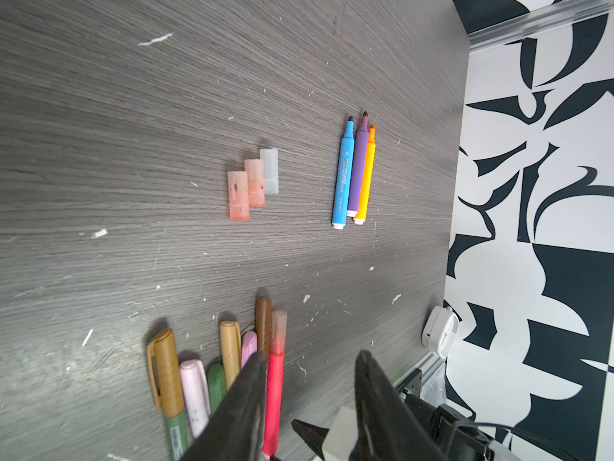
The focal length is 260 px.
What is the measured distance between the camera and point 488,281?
2.141 feet

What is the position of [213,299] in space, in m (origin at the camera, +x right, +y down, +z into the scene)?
(-0.074, 0.051, 0.209)

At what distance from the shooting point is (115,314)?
16.3 cm

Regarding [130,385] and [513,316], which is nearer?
[130,385]

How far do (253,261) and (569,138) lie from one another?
725mm

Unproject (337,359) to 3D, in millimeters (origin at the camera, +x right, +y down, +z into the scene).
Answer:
(41, 157, 345)

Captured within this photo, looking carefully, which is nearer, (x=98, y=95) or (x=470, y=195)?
(x=98, y=95)

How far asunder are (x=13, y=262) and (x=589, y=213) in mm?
836

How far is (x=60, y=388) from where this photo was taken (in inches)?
5.86

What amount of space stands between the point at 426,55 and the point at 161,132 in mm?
472

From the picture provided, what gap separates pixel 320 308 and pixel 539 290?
1.908 ft

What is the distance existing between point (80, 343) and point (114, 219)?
69 mm

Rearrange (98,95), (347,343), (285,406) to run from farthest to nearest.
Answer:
(347,343) → (285,406) → (98,95)

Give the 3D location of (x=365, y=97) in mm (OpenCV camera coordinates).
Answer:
(76, -161, 327)

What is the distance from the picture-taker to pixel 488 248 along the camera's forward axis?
0.652 meters

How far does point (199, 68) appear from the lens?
0.180m

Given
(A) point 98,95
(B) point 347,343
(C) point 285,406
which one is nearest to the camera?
(A) point 98,95

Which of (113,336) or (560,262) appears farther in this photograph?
(560,262)

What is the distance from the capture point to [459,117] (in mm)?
612

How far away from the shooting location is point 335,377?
1.133 ft

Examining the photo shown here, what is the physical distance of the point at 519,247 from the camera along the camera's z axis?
60.8 centimetres

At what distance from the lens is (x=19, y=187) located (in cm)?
12.8

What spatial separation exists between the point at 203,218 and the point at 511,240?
2.338 feet
